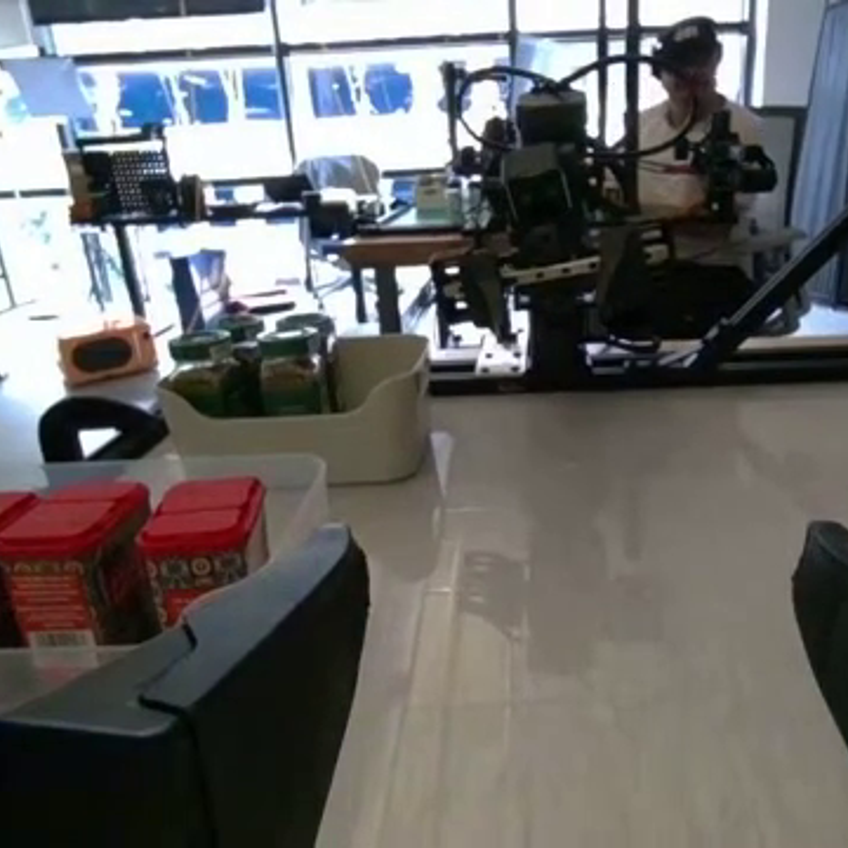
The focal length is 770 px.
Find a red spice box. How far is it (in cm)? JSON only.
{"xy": [64, 552], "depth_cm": 30.5}
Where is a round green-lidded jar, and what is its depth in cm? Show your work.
Pixel: (295, 375)
Endpoints: (261, 375), (325, 369)
Span in the image = sqrt((325 - 261)^2 + (375 - 369)^2) = 64 px
True span: about 4.4 cm
Distance from the camera = focal length * true span / span in the image = 770 * 4.4 / 64 = 52.9 cm
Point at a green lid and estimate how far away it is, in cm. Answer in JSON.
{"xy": [201, 345], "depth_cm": 54.1}
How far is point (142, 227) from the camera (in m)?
2.37
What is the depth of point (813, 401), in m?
0.54
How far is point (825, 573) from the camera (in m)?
0.10
